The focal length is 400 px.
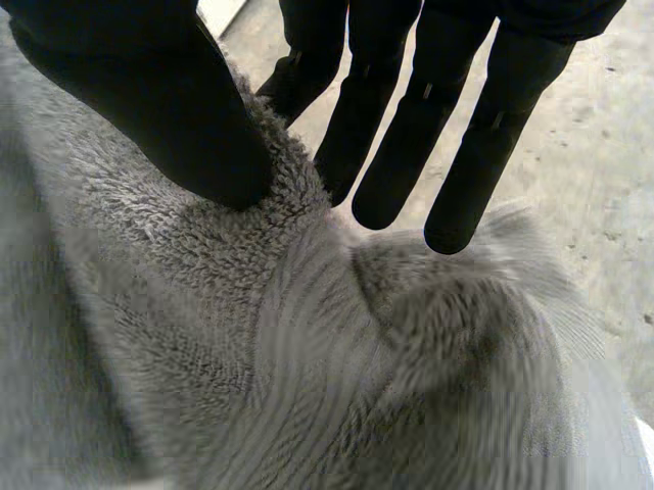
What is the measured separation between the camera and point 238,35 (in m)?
0.925

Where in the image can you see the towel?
(255, 348)

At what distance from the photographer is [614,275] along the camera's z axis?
0.517 meters

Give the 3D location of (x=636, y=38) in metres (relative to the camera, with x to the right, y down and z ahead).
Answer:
(0.490, -0.319, 0.626)

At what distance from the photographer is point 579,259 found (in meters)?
0.536

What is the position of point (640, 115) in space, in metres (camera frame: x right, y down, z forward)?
(0.459, -0.183, 0.578)

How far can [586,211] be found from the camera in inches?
21.91

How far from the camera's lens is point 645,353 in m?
0.477

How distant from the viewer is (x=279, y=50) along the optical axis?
2.834ft

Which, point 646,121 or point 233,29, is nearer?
point 646,121

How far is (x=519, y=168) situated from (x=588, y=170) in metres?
0.091

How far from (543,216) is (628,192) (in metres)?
0.115

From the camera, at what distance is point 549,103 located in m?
0.637

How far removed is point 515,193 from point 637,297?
7.95 inches

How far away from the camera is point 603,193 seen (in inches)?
21.96

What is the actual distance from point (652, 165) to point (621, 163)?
0.115 ft
